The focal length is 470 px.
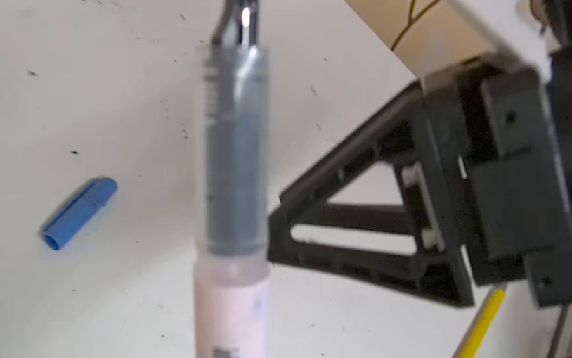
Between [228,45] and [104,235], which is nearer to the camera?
[228,45]

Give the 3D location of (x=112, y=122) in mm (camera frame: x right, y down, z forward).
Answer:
(-128, -38, 337)

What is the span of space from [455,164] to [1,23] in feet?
1.10

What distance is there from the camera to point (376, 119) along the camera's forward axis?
0.16 m

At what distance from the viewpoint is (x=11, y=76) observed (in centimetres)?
31.4

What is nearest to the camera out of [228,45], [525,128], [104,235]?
[228,45]

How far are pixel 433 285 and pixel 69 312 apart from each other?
0.20 meters

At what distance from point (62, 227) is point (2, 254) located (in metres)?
0.04

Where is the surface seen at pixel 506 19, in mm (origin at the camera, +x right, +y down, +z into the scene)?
(64, -43, 154)

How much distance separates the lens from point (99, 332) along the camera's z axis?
254 mm

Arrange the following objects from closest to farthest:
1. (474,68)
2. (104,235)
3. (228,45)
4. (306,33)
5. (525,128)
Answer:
(228,45) < (525,128) < (474,68) < (104,235) < (306,33)

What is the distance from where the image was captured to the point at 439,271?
160 mm

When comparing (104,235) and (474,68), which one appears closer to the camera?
(474,68)

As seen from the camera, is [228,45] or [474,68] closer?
[228,45]

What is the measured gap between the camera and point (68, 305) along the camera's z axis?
25.3 cm

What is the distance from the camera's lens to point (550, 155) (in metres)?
0.13

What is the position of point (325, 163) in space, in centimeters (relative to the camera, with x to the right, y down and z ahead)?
(1.3, -0.4, 17.3)

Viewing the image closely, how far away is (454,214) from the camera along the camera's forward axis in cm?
14.9

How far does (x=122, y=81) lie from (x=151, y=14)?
88mm

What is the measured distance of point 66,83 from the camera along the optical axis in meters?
0.33

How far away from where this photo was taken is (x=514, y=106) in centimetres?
13.3

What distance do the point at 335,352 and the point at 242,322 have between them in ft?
0.93

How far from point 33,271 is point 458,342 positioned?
33.0 centimetres
